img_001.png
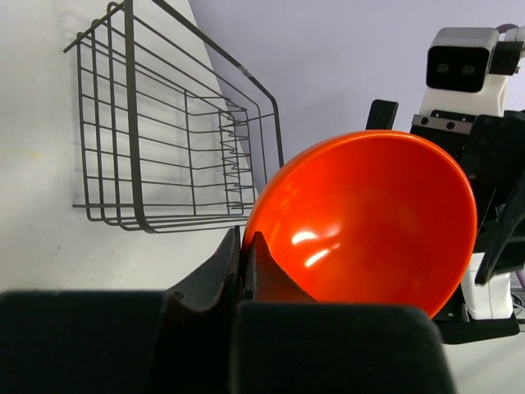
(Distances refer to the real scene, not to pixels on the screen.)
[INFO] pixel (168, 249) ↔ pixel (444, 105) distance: 38.8 centimeters
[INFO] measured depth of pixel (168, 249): 47.3 centimeters
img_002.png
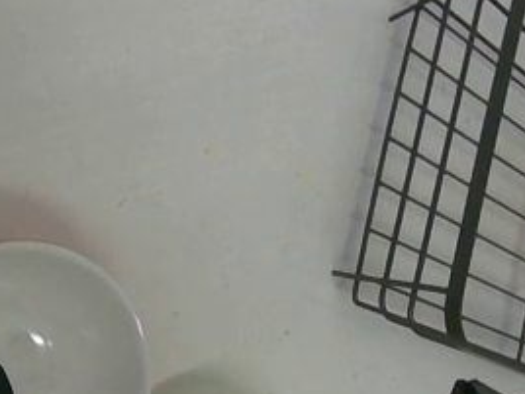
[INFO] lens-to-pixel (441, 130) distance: 55.2 centimeters
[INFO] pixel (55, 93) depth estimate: 37.1 centimeters
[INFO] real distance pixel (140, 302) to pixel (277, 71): 15.9 centimeters
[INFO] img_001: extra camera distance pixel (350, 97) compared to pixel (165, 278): 19.8 centimeters
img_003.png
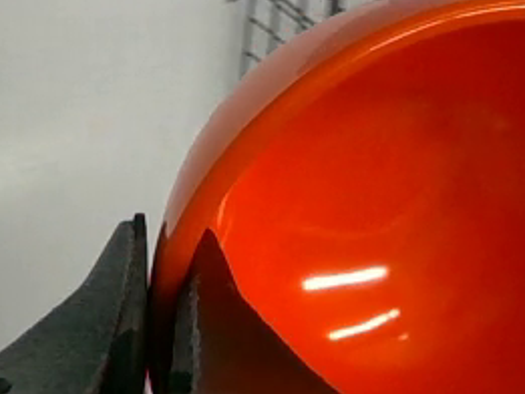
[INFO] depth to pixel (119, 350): 8.8 centimeters
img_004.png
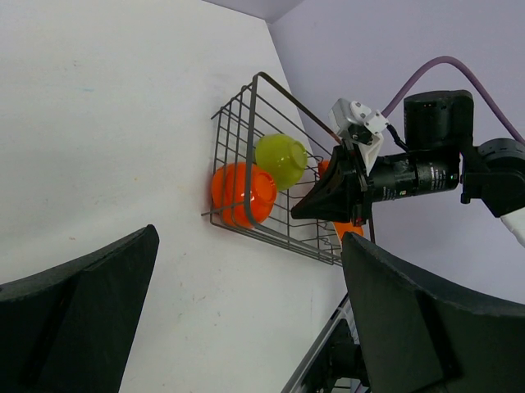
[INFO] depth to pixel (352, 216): 41.5 centimeters
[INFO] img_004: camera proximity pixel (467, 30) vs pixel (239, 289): pixel (239, 289)
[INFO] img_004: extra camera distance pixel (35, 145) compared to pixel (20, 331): 26.3 centimeters
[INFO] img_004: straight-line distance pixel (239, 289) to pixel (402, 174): 29.4 centimeters
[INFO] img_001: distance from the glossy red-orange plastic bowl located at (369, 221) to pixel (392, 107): 12.8 centimeters
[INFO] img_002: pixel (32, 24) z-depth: 36.6 centimeters
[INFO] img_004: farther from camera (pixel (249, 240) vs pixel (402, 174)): pixel (249, 240)
